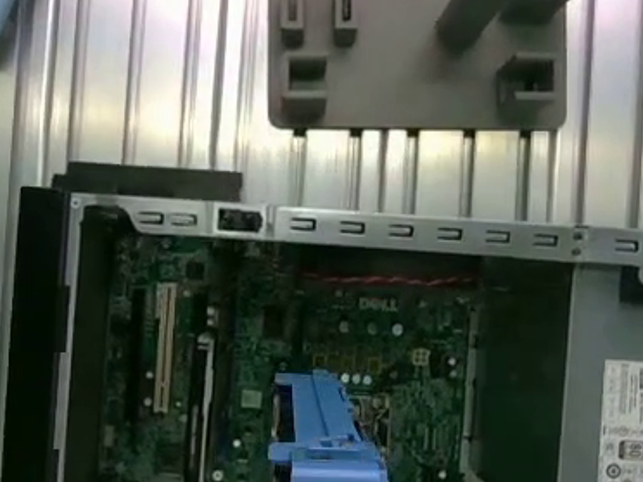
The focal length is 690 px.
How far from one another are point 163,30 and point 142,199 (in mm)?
227

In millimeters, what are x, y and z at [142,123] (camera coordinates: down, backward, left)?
(-83, -486, 127)

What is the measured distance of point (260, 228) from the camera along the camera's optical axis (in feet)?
1.018

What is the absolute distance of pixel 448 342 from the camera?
47.2 cm

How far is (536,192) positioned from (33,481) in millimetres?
371

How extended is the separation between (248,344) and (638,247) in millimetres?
251

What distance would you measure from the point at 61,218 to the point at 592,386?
0.858 ft

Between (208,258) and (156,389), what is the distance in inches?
3.73

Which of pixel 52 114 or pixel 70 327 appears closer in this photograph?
pixel 70 327

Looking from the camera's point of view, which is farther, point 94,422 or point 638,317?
point 94,422

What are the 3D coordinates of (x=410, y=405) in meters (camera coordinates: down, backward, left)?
(0.113, -0.467, -0.061)

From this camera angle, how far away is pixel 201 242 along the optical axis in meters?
0.467

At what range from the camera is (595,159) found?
49.7 centimetres

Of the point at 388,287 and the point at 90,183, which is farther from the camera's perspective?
the point at 388,287

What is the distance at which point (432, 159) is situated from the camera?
1.613 feet

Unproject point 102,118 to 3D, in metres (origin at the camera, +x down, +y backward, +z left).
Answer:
(-0.087, -0.485, 0.156)

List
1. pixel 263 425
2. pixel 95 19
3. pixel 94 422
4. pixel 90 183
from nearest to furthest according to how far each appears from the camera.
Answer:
pixel 90 183
pixel 94 422
pixel 263 425
pixel 95 19

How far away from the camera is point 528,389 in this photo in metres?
0.380

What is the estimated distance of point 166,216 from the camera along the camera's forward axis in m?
0.308

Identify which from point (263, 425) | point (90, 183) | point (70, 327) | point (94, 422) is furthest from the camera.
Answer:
point (263, 425)

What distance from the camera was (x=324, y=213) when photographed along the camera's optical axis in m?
0.312

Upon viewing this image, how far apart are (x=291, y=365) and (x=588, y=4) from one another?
33.1 centimetres

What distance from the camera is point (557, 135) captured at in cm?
49.7
